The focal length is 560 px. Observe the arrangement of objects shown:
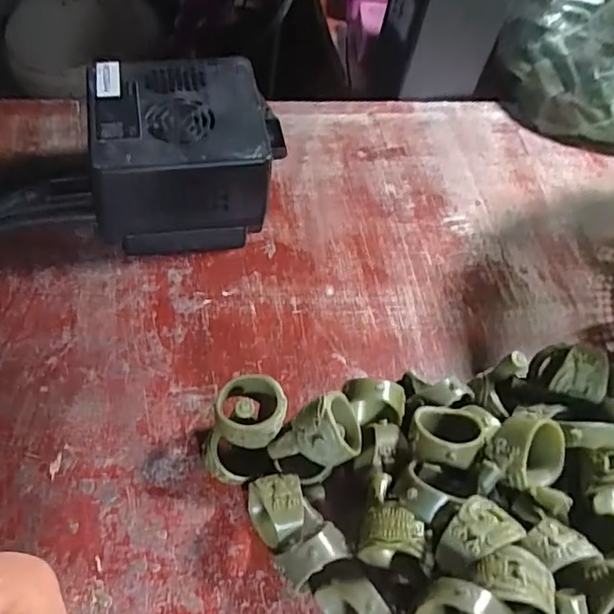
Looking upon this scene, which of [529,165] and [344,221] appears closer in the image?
[344,221]

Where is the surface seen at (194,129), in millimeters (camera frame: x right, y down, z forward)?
(-51, -74, 256)

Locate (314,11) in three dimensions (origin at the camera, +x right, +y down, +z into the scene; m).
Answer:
(-0.001, -0.212, 0.473)

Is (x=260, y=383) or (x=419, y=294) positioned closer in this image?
(x=260, y=383)

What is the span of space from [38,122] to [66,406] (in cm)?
17.7

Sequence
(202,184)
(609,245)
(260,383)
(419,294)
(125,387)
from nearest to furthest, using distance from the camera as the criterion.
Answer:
1. (260,383)
2. (125,387)
3. (202,184)
4. (419,294)
5. (609,245)

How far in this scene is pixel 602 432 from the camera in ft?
0.661

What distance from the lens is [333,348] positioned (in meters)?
0.254

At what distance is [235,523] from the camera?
0.649ft

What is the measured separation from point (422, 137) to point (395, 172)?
0.107ft

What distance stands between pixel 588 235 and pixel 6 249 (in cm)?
29.0

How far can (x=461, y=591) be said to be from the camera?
0.150 m

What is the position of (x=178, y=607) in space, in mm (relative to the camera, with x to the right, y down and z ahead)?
(-45, 105, 175)

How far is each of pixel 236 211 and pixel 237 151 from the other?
2.8 centimetres

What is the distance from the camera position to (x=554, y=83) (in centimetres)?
35.9

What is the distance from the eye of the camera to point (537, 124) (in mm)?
363

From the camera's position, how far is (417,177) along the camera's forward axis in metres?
0.332

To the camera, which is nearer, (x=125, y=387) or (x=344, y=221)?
(x=125, y=387)

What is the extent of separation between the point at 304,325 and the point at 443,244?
88mm

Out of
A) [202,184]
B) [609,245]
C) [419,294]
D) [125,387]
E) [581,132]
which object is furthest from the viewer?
[581,132]

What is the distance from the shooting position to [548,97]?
360 mm

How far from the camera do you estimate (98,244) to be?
0.275m

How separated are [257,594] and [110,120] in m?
0.204
